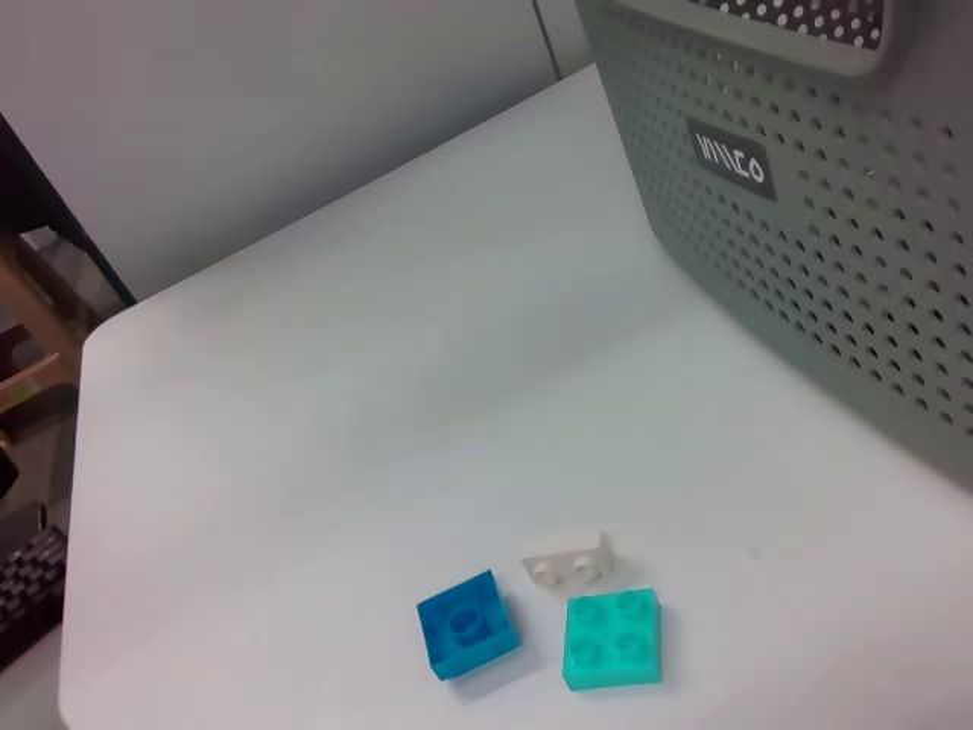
Is the breadth of the blue block near <467, 624> smaller than 50 mm? True or false?
=> true
would the white block near <579, 555> be more than 40 mm across
True or false?
=> false
camera to the white block near <579, 555> distance pls
I need it in millimetres. Tell me briefly.
=> The depth of the white block near <579, 555> is 347 mm.
